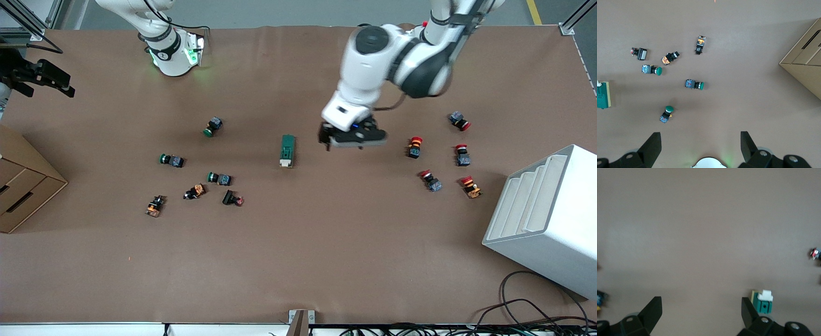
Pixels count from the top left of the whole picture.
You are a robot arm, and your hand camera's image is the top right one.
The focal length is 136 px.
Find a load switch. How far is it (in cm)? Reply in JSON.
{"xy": [603, 95], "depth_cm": 60.4}
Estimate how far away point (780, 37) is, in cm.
58.4
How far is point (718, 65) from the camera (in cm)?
60.9
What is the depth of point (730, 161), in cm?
70.3
